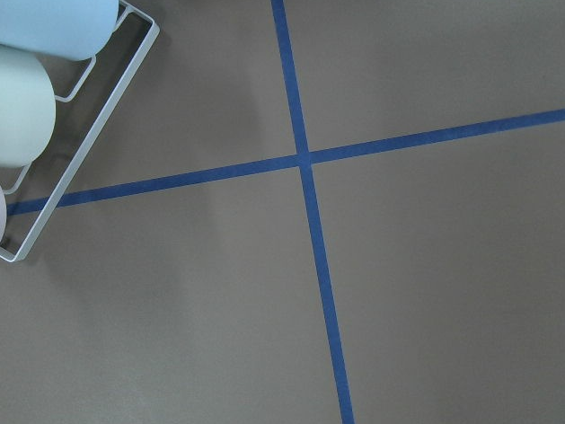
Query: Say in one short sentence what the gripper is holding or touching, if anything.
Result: No gripper is visible in the photo, so nothing can be seen being held or touched by it.
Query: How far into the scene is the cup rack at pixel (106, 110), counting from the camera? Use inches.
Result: Roughly 13.2 inches from the viewpoint.
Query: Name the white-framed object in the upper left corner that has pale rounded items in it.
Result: a white rack
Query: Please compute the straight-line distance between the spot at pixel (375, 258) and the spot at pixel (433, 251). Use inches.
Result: Approximately 1.9 inches.
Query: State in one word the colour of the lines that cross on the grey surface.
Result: Blue
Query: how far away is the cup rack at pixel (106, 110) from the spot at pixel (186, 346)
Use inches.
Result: ~8.0 inches
